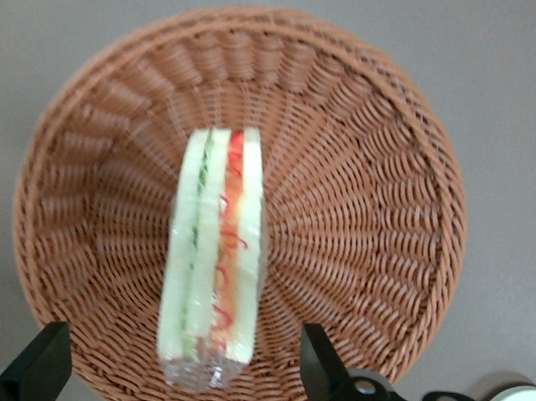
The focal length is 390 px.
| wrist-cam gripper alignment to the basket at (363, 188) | 12.1 centimetres right; 4.2 centimetres up. |
